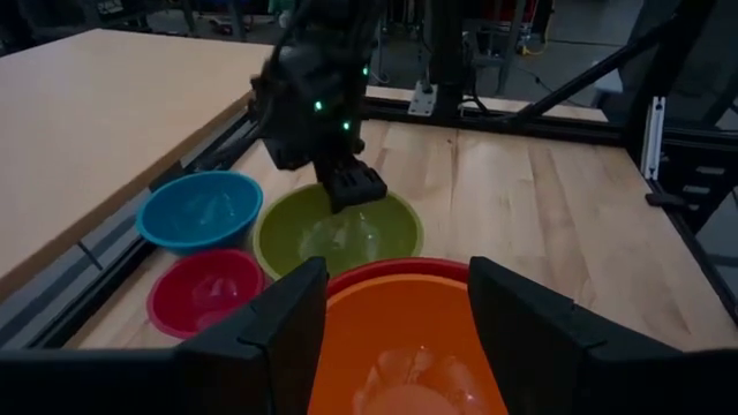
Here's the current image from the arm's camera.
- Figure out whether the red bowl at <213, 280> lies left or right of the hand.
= left
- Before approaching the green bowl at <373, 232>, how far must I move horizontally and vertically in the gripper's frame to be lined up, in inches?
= left: 0.4; down: 5.1
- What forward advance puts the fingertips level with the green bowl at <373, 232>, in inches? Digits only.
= 13.3
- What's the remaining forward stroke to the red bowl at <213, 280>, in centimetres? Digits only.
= 28.6
